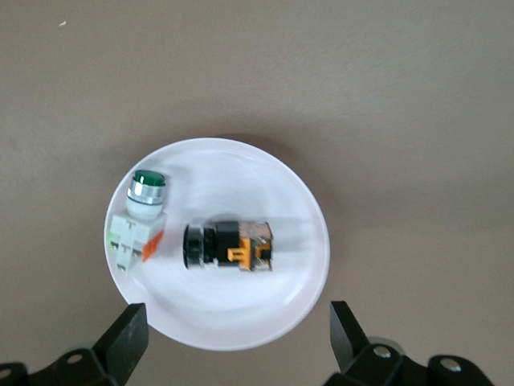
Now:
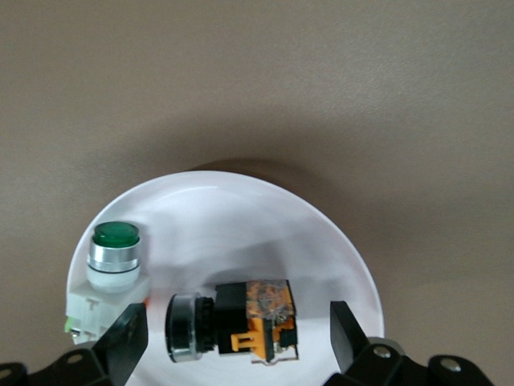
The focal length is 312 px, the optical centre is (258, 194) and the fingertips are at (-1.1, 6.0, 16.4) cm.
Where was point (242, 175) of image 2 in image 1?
[245, 144]
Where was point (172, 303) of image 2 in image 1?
[187, 229]
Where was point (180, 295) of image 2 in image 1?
[192, 225]
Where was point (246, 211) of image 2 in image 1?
[244, 171]
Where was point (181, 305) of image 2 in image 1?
[194, 230]
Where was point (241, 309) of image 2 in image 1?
[235, 232]
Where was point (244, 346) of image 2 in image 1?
[235, 258]
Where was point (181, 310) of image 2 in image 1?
[194, 234]
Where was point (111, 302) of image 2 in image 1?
[144, 224]
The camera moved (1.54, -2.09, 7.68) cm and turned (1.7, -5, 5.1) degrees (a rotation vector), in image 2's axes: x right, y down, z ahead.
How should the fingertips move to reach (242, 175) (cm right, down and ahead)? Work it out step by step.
In image 1: (245, 144)
Lens distortion: small
Without the rotation = (245, 144) rotated by (-1.7, 5, -5.1) degrees = (268, 154)
Disparity in x = 268 - 242 = 26 px
Pixels from centre = 268 - 258 = 10 px
Depth = (focal length × move right - pixels from centre × move ahead) / disparity = (312 × 1.54 - 10 × 7.68) / 26 = (480.48 - 76.8) / 26 = 403.68 / 26 = 15.5 cm
Right of the camera = (x - centre x) × depth / focal length = (242 - 258) × 15.5 / 312 = -0.8 cm
Down from the camera = (y - centre y) × depth / focal length = (175 - 194) × 15.5 / 312 = -0.9 cm
Offset = (right, down, depth) - fingertips = (-0.8, -0.9, 15.5) - (-1.1, 6.0, 16.4) = (0.3, -6.9, -0.9) cm
Between the fingers? no
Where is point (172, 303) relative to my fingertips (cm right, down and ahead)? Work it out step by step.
In image 1: (187, 229)
Lens distortion: small
Without the rotation = (187, 229) rotated by (-1.7, 5, -5.1) degrees = (219, 243)
Disparity in y = 243 - 303 = -60 px
Pixels from centre = 243 - 194 = 49 px
Depth = (focal length × move down - pixels from centre × move ahead) / disparity = (312 × (-2.09) - 49 × 7.68) / (-60) = (-652.08 - 376.32) / (-60) = -1028.4 / (-60) = 17.1 cm
Right of the camera = (x - centre x) × depth / focal length = (172 - 258) × 17.1 / 312 = -4.7 cm
Down from the camera = (y - centre y) × depth / focal length = (303 - 194) × 17.1 / 312 = 6.0 cm
Offset = (right, down, depth) - fingertips = (-4.7, 6.0, 17.1) - (-1.1, 6.0, 16.4) = (-3.6, 0.0, 0.7) cm
Between the fingers? maybe
